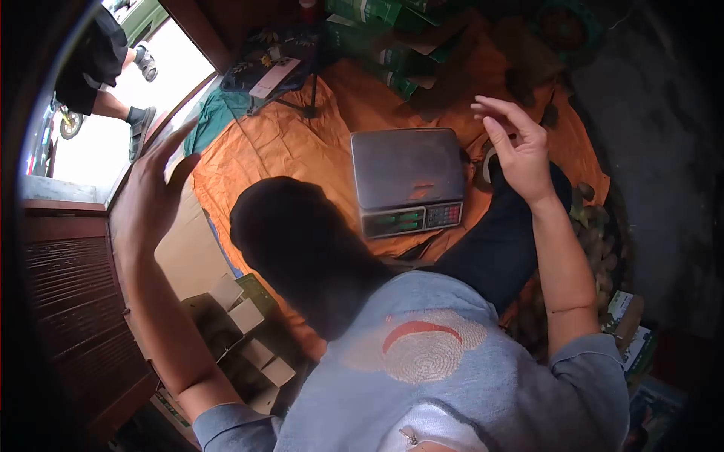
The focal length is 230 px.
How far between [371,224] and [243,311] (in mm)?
424

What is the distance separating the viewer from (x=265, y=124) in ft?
2.28

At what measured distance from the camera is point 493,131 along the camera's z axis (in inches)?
8.59

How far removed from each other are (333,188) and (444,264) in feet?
1.41

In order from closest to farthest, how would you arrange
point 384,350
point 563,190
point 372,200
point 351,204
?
point 384,350, point 563,190, point 372,200, point 351,204

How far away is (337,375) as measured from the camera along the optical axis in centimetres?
21.1

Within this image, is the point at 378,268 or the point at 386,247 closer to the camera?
the point at 378,268

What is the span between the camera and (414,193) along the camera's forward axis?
2.154 ft

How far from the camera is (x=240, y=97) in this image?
67.0cm

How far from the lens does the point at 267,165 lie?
699 mm

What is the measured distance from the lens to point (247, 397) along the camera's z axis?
0.55 meters

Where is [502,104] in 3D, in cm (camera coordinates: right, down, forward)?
(12.8, -12.5, 19.4)

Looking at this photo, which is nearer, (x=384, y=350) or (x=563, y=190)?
(x=384, y=350)

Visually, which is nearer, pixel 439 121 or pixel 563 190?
pixel 563 190

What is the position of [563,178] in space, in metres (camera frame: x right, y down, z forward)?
(0.356, -0.090, 0.336)

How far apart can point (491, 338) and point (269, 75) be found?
0.75 m

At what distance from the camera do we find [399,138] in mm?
653

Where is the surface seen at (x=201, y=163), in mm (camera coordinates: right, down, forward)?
(-658, -226, 654)

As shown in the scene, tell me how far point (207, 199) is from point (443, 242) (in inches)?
33.57

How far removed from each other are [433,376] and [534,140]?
0.832 feet

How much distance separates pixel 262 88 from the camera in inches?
19.37

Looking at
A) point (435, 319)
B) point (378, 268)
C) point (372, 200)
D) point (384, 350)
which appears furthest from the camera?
point (372, 200)

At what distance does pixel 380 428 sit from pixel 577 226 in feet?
3.40
